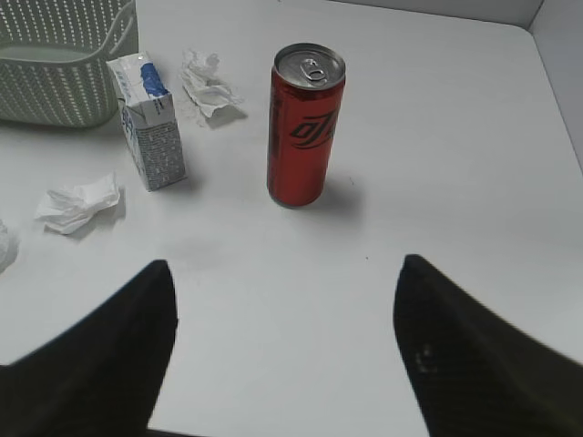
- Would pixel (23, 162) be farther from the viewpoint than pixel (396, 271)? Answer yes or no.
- Yes
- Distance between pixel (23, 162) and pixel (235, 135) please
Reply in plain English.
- Around 8.7 in.
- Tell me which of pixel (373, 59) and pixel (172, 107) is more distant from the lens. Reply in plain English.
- pixel (373, 59)
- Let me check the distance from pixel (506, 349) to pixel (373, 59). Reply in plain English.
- Estimated: 21.8 in.
